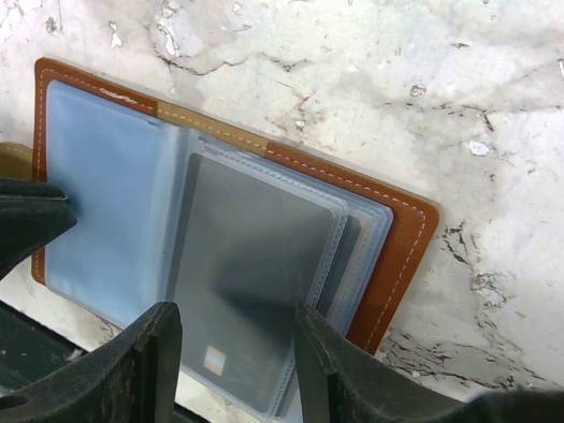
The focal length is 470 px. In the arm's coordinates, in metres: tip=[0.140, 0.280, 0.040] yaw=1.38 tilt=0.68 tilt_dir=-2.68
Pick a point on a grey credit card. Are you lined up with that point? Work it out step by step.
Grey credit card: pixel (250, 258)
Where the gripper would land if lowered straight down: (255, 297)
Gap right in the picture ≈ -0.002 m
Gap up in the picture ≈ 0.014 m
Picture right, in the arm's axes = (cos(yaw), sin(yaw)) = (cos(1.38), sin(1.38)) = (0.190, 0.982)
Picture up, in the arm's axes = (-sin(yaw), cos(yaw)) = (-0.982, 0.190)
Move = gap right × picture right + gap up × picture up = -0.002 × (0.190, 0.982) + 0.014 × (-0.982, 0.190) = (-0.014, 0.001) m
New position = tip + move = (0.140, 0.280) + (-0.014, 0.001) = (0.126, 0.281) m
Distance to move = √((-0.014)² + 0.001²) = 0.014 m
Lined up (within 0.02 m)? 0.014 < 0.02, so yes
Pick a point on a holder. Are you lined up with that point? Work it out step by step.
Holder: pixel (406, 247)
Where the gripper would land if lowered straight down: (255, 297)
Gap right in the picture ≈ 0.047 m
Gap up in the picture ≈ 0.022 m
Picture right, in the arm's axes = (cos(yaw), sin(yaw)) = (cos(1.38), sin(1.38)) = (0.190, 0.982)
Picture up, in the arm's axes = (-sin(yaw), cos(yaw)) = (-0.982, 0.190)
Move = gap right × picture right + gap up × picture up = 0.047 × (0.190, 0.982) + 0.022 × (-0.982, 0.190) = (-0.013, 0.050) m
New position = tip + move = (0.140, 0.280) + (-0.013, 0.050) = (0.127, 0.330) m
Distance to move = √((-0.013)² + 0.050²) = 0.052 m
Lined up (within 0.02 m)? 0.052 ≥ 0.02, so no
